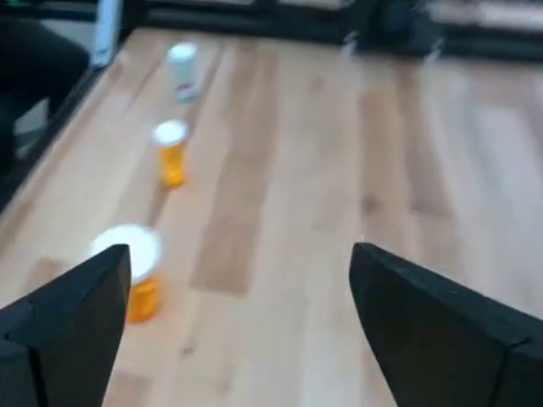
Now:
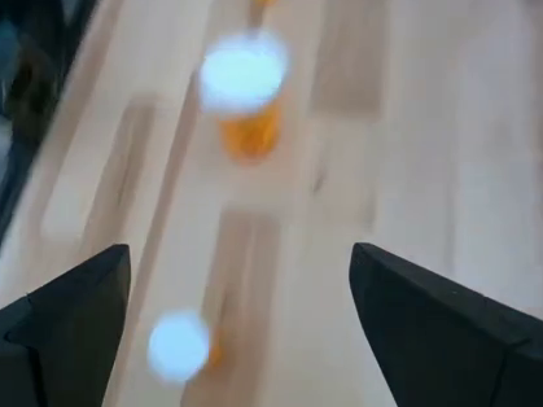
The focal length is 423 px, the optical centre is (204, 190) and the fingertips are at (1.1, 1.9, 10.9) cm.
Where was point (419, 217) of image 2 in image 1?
[269, 387]
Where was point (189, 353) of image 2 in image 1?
out of view
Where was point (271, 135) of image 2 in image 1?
[153, 305]
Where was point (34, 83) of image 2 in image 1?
out of view
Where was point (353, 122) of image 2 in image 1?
[224, 296]
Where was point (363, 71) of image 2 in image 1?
[238, 255]
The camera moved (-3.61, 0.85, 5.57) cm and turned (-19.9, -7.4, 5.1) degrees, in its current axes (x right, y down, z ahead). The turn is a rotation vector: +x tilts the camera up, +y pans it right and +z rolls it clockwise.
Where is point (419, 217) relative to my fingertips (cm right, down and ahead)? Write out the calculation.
In image 1: (269, 387)
Lens distortion: small
With the camera's turn undone = (269, 387) rotated by (19.9, 7.4, -5.1) degrees = (328, 222)
Parallax in x = 328 − 419 = -91 px
Pixels from centre = 328 − 204 = 124 px
Depth = (focal length × move right − pixels from centre × move ahead) / parallax = (423 × (-3.61) − 124 × 5.57) / (-91) = (-1527.03 − 690.68) / (-91) = -2217.71 / (-91) = 24.4 cm
Right of the camera = (x − centre x) × depth / focal length = (419 − 204) × 24.4 / 423 = 12.4 cm
Down from the camera = (y − centre y) × depth / focal length = (217 − 190) × 24.4 / 423 = 1.6 cm
Offset = (right, down, depth) − fingertips = (12.4, 1.6, 24.4) − (1.1, 1.9, 10.9) = (11.3, -0.3, 13.5) cm
Is that point where the fingertips would close? no
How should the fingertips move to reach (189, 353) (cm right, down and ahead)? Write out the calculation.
In image 1: out of view, so can't triangulate
Estimated depth ≈ 17.9 cm
Right of the camera = (x − centre x) × depth / focal length = (189 − 204) × 17.9 / 423 = -0.6 cm
Down from the camera = (y − centre y) × depth / focal length = (353 − 190) × 17.9 / 423 = 6.9 cm
Offset = (right, down, depth) − fingertips = (-0.6, 6.9, 17.9) − (1.1, 1.9, 10.9) = (-1.7, 5.0, 7.0) cm
Is that point where the fingertips would close? no
